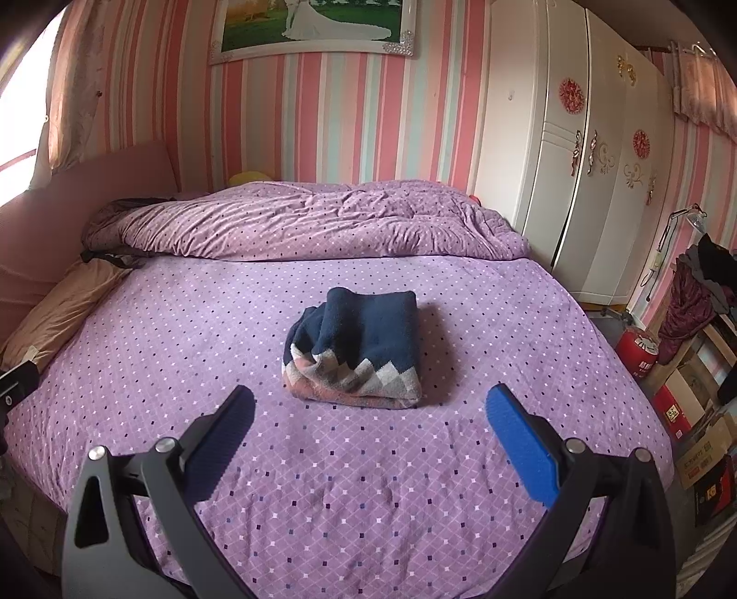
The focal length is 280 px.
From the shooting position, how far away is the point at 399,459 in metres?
0.426

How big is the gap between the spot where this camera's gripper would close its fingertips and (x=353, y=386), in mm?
387

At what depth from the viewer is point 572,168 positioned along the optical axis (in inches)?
45.78

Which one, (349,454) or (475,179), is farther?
(475,179)

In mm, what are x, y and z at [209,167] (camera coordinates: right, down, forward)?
(-1128, -959, 1615)

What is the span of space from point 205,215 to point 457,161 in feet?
5.270

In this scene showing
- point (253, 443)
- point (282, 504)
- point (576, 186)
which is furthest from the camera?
point (576, 186)

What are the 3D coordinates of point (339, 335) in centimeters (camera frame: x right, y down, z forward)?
(-5.8, 6.2, 54.8)

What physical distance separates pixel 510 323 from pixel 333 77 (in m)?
1.718

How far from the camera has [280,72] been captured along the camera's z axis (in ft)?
4.266

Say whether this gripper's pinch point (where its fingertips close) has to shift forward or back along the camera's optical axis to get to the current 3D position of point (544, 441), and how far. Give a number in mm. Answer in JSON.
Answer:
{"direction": "back", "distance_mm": 58}

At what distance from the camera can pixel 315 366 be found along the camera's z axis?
470 millimetres

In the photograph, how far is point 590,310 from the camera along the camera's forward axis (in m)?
1.747

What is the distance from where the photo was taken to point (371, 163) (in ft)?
5.659

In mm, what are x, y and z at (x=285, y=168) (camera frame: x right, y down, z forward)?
(-562, -902, 1697)

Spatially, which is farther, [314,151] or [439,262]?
[314,151]

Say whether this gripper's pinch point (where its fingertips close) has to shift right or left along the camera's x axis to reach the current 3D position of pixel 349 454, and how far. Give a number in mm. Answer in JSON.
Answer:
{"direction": "left", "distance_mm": 34}

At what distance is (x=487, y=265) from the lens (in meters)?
1.064

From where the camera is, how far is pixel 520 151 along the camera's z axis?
120.3 centimetres

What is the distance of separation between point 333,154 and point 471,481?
1855 mm

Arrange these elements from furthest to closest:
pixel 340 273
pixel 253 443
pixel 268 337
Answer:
1. pixel 340 273
2. pixel 268 337
3. pixel 253 443

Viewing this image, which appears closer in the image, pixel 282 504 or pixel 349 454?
pixel 282 504

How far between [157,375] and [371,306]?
55.0 centimetres

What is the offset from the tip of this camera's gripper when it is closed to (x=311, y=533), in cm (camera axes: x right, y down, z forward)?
(-8.6, 30.5, 18.3)

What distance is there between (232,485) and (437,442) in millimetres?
362

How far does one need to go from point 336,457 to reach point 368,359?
0.637ft

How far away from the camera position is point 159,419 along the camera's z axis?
0.419 metres
